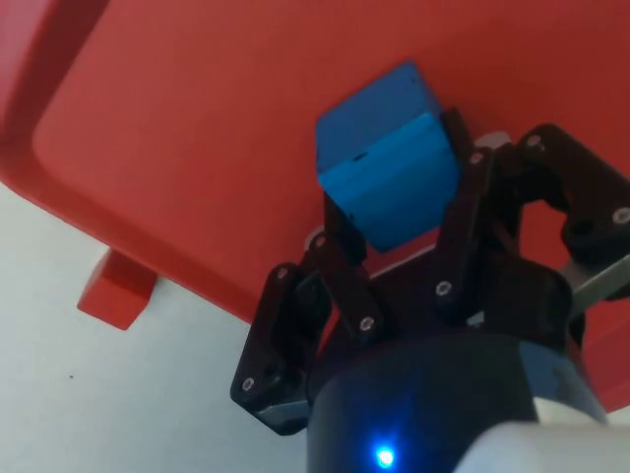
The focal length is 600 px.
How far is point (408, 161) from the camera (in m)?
0.217
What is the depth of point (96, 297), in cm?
30.6
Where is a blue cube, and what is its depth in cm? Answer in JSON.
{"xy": [388, 169], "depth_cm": 22.0}
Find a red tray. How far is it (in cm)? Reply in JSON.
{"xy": [158, 117], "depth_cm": 27.3}
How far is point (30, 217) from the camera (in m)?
0.312
